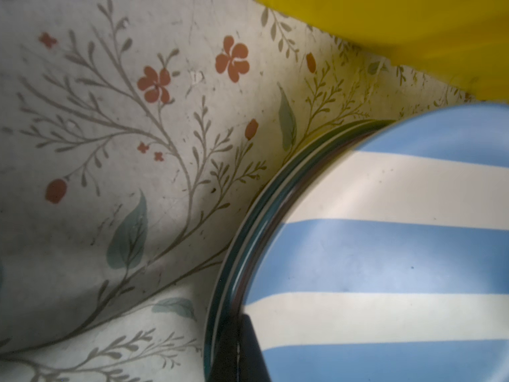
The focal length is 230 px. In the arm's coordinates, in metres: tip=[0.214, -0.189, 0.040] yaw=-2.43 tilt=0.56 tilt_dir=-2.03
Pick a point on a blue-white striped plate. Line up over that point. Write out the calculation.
Blue-white striped plate: at (399, 298)
Going straight down, the gripper lands at: (205, 287)
Offset right in the picture ≈ 0.086 m
Offset up in the picture ≈ -0.004 m
Picture right, in the arm's axes = (cos(yaw), sin(yaw)) = (cos(-2.43), sin(-2.43)) = (-0.757, -0.653)
Picture up, in the arm's axes = (-sin(yaw), cos(yaw)) = (0.653, -0.757)
Move = offset right × picture right + offset up × picture up = 0.086 × (-0.757, -0.653) + (-0.004) × (0.653, -0.757) = (-0.068, -0.053) m
Goal = tip + move = (0.214, -0.189) + (-0.068, -0.053) = (0.146, -0.242) m
Length of the move = √((-0.068)² + (-0.053)²) = 0.086 m
Lined up before moving (within 0.02 m)? 0.086 ≥ 0.02, so no
